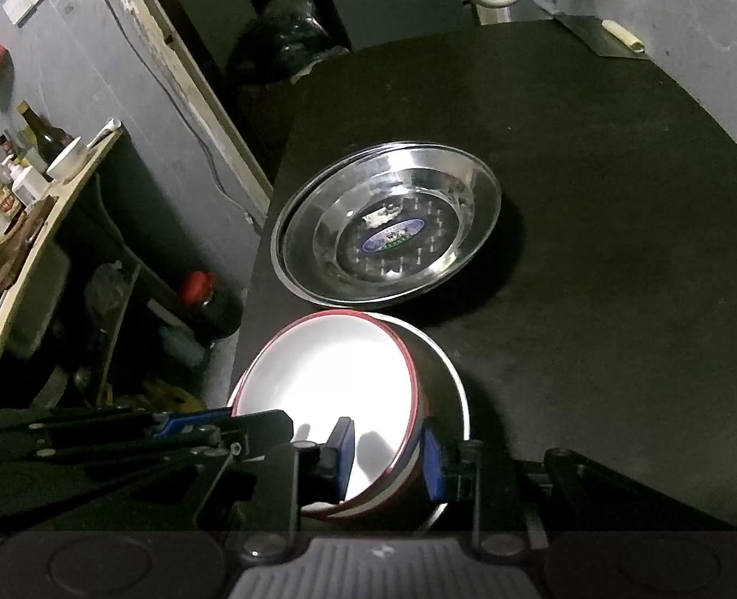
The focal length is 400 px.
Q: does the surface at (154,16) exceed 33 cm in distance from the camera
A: Yes
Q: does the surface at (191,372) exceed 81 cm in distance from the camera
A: Yes
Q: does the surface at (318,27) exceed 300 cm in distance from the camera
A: No
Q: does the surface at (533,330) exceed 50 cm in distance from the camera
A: No
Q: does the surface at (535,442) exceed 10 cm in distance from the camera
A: Yes
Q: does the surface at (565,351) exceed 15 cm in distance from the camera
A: Yes
